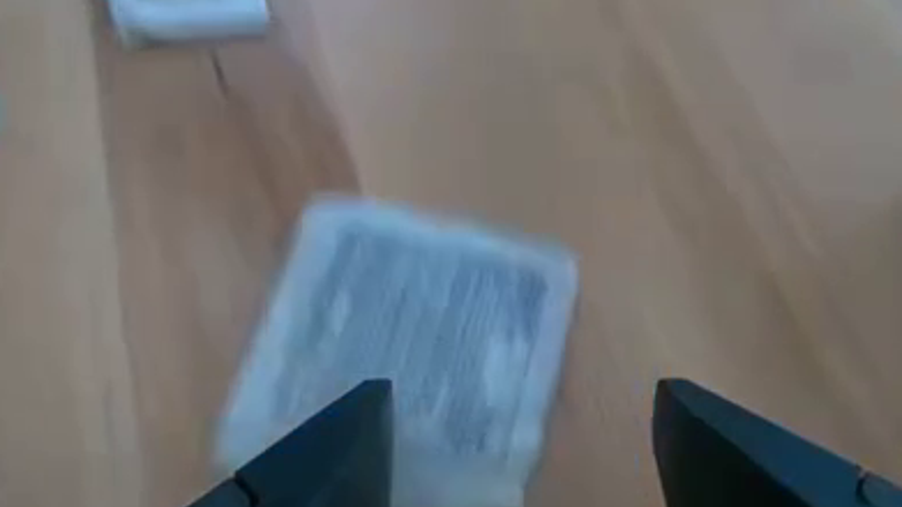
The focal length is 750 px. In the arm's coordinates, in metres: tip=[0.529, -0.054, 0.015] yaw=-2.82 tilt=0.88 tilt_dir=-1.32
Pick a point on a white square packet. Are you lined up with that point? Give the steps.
White square packet: pixel (407, 353)
Spot straight below the gripper: (522, 439)
Gap right in the image ~ -0.020 m
Gap up in the image ~ 0.014 m
Image right, in the arm's axes = (cos(yaw), sin(yaw)) = (cos(-2.82), sin(-2.82)) = (-0.949, -0.316)
Image up, in the arm's axes = (-sin(yaw), cos(yaw)) = (0.316, -0.949)
Move = gap right * image right + gap up * image up = -0.020 * (-0.949, -0.316) + 0.014 * (0.316, -0.949) = (0.023, -0.007) m
New position = tip + move = (0.529, -0.054) + (0.023, -0.007) = (0.552, -0.061) m
Length of the move = sqrt(0.023**2 + (-0.007)**2) = 0.024 m
Lined up (within 0.02 m)? 0.024 >= 0.02, so no
